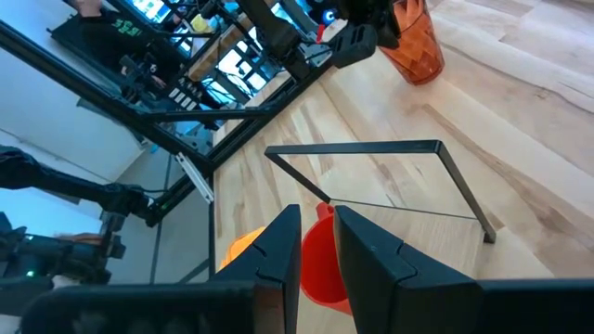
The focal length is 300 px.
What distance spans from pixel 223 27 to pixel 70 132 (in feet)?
10.80

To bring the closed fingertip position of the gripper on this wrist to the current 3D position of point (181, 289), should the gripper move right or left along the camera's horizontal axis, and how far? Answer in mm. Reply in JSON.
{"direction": "left", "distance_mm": 24}

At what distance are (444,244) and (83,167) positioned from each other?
194.40 inches

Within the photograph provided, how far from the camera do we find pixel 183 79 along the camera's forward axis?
1831mm

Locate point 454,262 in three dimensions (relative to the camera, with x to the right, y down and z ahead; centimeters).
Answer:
(15.4, 9.3, 29.1)

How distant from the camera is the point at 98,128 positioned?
12.751ft

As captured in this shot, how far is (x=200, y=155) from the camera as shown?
814 mm

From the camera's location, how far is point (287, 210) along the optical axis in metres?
0.10

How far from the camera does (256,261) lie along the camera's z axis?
0.07m

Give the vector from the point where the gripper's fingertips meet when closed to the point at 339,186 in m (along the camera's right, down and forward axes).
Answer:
(0.062, 0.015, 0.395)

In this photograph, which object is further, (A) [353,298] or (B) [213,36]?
(B) [213,36]

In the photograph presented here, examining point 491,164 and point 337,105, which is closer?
point 491,164

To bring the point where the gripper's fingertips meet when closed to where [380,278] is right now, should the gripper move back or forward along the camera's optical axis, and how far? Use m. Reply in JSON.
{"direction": "back", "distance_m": 0.040}

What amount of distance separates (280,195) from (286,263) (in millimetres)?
530

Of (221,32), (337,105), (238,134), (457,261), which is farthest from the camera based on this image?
(221,32)

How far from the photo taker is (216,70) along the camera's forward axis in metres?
1.77

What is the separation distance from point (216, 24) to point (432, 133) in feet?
5.49

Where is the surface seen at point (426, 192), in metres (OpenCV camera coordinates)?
(0.172, 0.035, 0.395)

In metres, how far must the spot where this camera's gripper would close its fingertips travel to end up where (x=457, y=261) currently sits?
0.24

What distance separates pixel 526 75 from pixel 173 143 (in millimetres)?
717

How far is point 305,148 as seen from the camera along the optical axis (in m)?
0.30

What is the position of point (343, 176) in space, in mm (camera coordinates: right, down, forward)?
(81, 18, 510)

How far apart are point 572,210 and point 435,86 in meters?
0.26

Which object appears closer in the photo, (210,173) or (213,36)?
(210,173)

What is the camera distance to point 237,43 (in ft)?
5.51

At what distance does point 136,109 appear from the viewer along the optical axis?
0.69m

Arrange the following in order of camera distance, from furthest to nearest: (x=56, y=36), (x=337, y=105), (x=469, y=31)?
(x=56, y=36), (x=337, y=105), (x=469, y=31)
